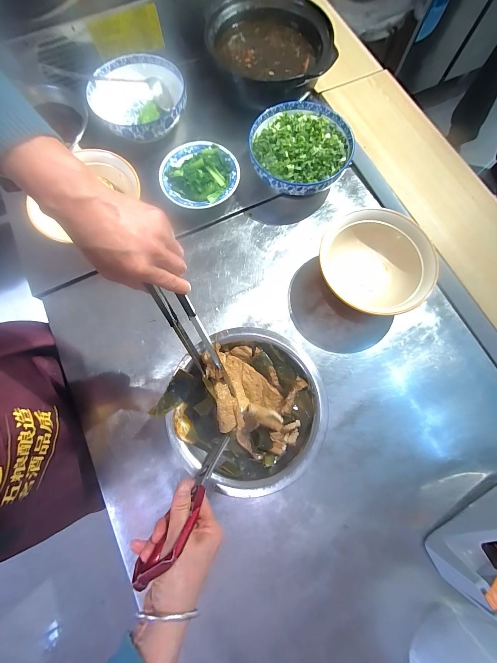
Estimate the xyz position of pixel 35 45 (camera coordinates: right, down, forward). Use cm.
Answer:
(-45.4, -61.1, 55.5)

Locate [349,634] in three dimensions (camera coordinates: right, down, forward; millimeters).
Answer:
(158, 475, 408)

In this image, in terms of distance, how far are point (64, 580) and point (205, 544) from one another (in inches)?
52.61

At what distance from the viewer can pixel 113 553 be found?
1.136m

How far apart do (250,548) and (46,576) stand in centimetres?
127.9

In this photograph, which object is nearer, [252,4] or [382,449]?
[382,449]

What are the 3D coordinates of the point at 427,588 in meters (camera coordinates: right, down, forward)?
(0.297, 0.426, 0.431)

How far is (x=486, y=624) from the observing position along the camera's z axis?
39.2 centimetres

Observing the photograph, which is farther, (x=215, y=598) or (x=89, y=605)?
(x=89, y=605)

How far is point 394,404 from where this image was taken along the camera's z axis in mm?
489

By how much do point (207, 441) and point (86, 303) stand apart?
0.368 metres

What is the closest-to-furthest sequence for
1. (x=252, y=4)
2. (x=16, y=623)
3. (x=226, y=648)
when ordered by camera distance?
1. (x=226, y=648)
2. (x=252, y=4)
3. (x=16, y=623)

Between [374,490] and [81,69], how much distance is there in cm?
106.1

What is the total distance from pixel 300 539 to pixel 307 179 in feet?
2.205

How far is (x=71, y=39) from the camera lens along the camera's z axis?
57.0cm

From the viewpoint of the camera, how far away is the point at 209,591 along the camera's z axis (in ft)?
1.350

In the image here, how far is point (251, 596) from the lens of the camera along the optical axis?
16.10 inches

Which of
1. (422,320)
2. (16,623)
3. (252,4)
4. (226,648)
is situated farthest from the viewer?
(16,623)

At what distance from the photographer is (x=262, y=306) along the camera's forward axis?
0.540 m

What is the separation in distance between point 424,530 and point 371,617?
16.2 cm

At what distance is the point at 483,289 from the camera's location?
1.748ft

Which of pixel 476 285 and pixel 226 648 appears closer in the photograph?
pixel 226 648

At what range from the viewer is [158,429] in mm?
482
